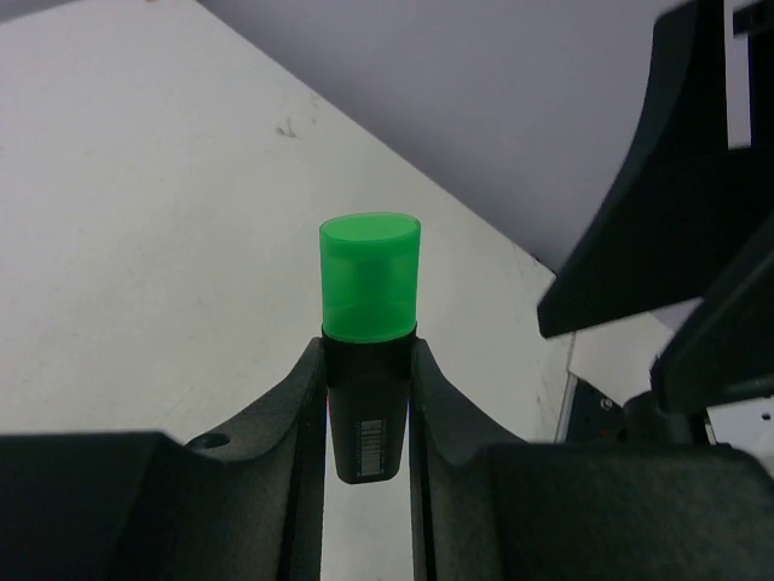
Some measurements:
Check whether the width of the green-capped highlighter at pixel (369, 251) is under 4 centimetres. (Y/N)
Y
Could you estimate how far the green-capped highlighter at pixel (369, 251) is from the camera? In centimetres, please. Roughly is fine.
11 centimetres
